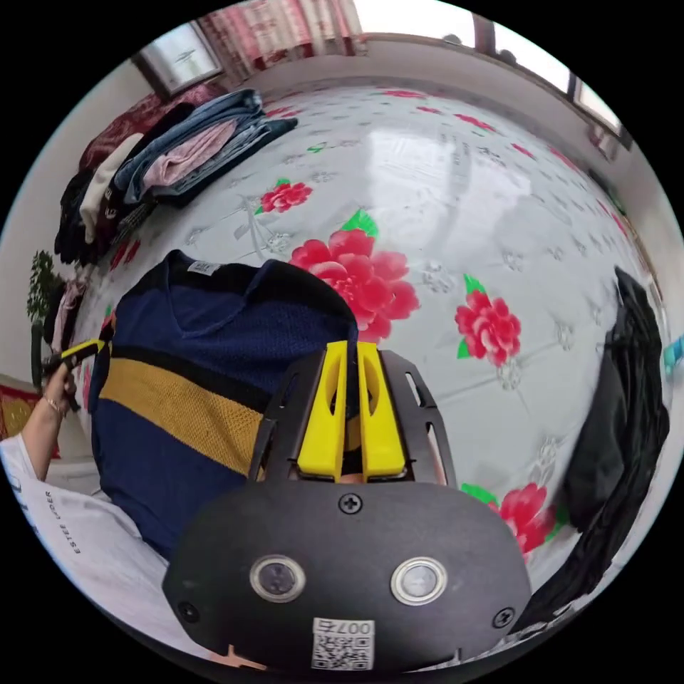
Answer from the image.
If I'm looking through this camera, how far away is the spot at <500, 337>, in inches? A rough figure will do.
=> About 7 in
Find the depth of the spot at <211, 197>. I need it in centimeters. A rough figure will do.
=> About 28 cm
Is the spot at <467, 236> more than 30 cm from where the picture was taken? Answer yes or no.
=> No
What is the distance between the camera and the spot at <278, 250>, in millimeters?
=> About 216 mm
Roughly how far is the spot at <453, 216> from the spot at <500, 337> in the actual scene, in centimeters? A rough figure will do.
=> About 16 cm
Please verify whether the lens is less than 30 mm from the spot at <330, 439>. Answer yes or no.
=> No
